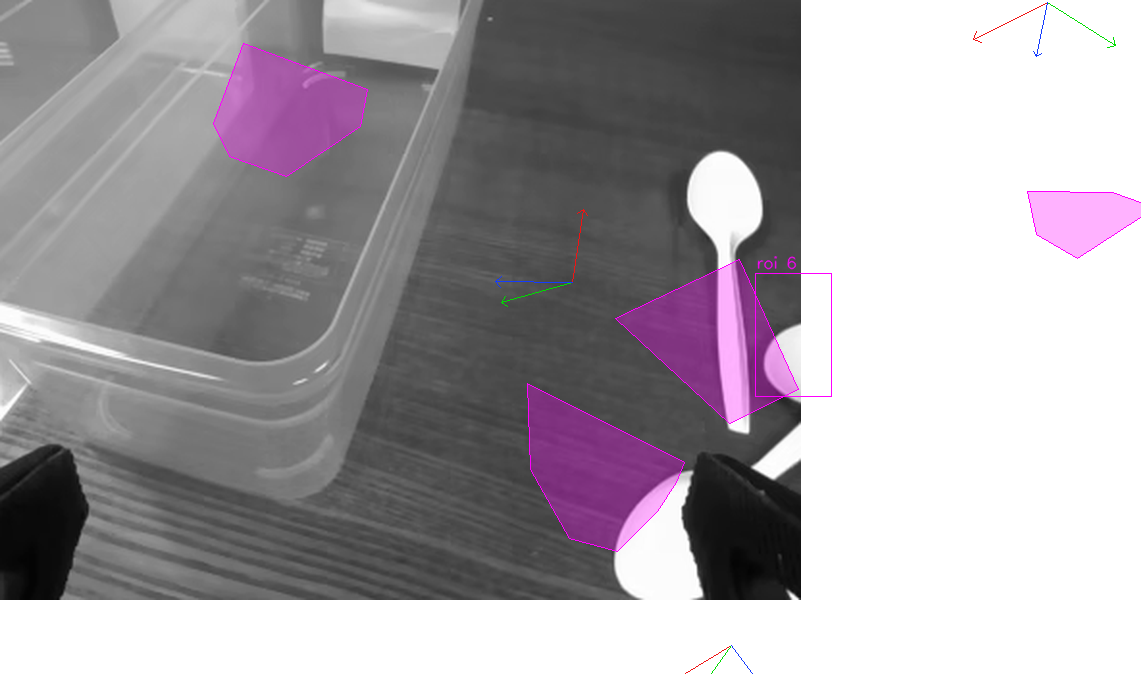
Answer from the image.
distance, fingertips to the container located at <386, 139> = 30.4 cm
